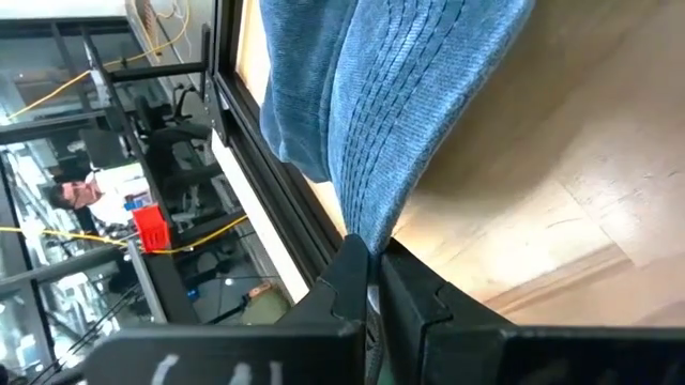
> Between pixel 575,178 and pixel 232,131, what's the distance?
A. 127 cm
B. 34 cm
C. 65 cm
B.
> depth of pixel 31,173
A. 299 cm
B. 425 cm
A.
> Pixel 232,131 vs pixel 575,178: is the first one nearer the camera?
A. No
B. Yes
A.
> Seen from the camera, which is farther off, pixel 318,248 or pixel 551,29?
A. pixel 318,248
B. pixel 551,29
A.
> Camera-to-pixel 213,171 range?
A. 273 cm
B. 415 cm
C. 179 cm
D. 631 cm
A.
